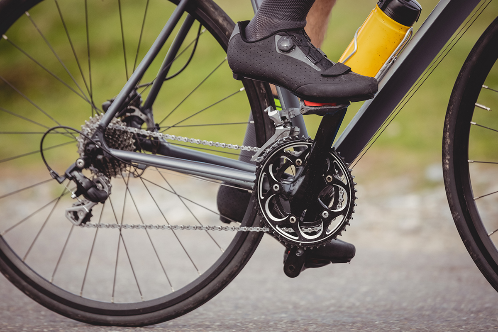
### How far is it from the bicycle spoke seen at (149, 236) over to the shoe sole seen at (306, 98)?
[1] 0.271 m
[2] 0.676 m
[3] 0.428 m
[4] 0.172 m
[3] 0.428 m

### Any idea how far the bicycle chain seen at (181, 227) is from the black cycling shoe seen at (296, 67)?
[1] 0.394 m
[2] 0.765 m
[1] 0.394 m

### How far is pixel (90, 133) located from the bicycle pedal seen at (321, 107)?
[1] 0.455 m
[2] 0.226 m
[1] 0.455 m

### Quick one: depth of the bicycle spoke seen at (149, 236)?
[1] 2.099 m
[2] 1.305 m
[2] 1.305 m

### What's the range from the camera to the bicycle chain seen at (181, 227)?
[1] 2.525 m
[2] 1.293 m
[2] 1.293 m

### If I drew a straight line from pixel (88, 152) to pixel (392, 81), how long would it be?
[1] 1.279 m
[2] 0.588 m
[2] 0.588 m

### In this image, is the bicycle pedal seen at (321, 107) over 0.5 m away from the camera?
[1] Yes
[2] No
[1] Yes

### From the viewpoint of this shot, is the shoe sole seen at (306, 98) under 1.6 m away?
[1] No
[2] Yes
[2] Yes

